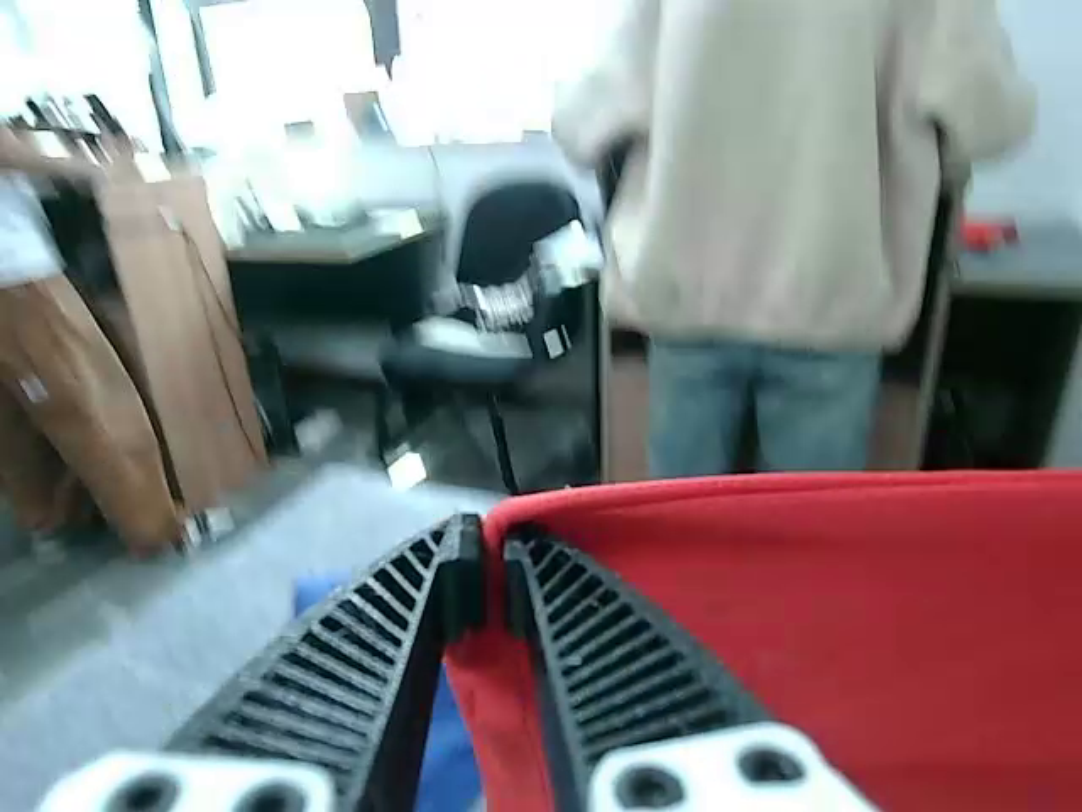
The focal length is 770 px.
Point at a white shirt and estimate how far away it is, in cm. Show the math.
Position in the image: (27, 249)
Edge pixels: (31, 186), (31, 281)
Apparent size = 281 - 186 = 95 px
Real size ≈ 21.6 cm
Distance from the camera = focal length * real size / apparent size = 770 * 21.6 / 95 = 175.1 cm
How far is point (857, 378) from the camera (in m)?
1.034
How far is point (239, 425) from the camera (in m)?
2.387
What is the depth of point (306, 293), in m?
2.912
